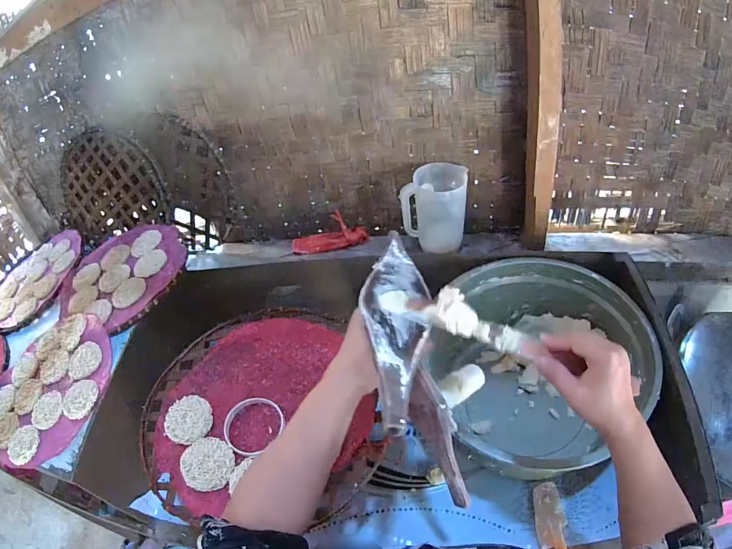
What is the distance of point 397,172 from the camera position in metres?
0.86

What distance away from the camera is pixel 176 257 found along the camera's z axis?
773mm

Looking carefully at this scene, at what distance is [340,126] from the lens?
0.80m

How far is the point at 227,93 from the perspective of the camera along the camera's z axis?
754 mm

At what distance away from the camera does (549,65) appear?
1.881 ft

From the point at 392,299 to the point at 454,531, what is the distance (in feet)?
1.45

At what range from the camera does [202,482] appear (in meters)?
0.46

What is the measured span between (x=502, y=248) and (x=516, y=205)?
0.10 metres

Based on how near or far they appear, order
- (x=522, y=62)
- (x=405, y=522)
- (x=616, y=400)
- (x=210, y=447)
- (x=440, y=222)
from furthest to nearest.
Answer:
(x=440, y=222)
(x=522, y=62)
(x=405, y=522)
(x=210, y=447)
(x=616, y=400)

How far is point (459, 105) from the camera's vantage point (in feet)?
2.41

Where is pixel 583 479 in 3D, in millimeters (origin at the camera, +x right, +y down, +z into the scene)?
(376, 347, 569)

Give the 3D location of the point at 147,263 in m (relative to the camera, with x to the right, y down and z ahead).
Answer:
(-0.459, -0.025, 0.780)

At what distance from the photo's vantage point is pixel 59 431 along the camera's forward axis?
508 mm

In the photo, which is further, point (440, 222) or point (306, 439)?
point (440, 222)

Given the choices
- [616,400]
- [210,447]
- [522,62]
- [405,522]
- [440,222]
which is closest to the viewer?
[616,400]

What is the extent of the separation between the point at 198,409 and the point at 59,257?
0.71m

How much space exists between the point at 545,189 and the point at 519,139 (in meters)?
0.12

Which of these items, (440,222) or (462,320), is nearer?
(462,320)

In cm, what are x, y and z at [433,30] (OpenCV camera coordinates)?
(12.3, -43.3, 63.0)

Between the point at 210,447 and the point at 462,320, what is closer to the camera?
the point at 462,320

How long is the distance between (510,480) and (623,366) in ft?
1.25

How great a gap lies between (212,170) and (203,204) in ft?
0.35

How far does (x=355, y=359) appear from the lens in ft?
1.28
